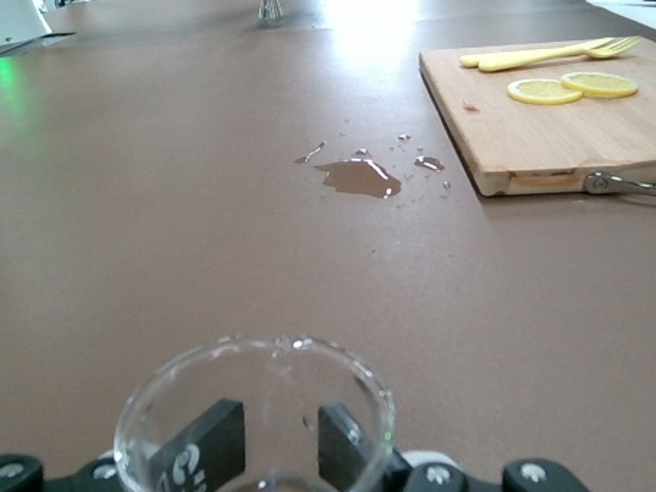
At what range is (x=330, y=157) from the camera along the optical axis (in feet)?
1.362

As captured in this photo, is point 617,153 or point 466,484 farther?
point 617,153

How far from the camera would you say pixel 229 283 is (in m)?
0.285

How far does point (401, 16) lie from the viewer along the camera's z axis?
2.949ft

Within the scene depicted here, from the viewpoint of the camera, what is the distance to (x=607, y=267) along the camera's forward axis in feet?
0.889

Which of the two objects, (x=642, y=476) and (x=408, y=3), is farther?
(x=408, y=3)

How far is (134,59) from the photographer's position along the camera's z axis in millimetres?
785

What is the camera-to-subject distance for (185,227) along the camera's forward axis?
0.342 meters

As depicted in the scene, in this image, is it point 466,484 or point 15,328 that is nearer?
point 466,484

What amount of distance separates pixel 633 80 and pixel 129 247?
1.380ft

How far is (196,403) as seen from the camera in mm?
147

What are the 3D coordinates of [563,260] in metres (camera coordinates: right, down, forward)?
(0.117, 0.007, 0.279)

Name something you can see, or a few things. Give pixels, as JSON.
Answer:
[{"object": "clear glass cup", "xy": [257, 446]}]

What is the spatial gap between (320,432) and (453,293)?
12.7 centimetres

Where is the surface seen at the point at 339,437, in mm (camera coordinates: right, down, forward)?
(3, 49, 145)

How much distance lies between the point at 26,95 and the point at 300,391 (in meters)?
0.661

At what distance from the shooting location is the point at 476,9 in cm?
90.7

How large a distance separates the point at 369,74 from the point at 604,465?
1.648ft
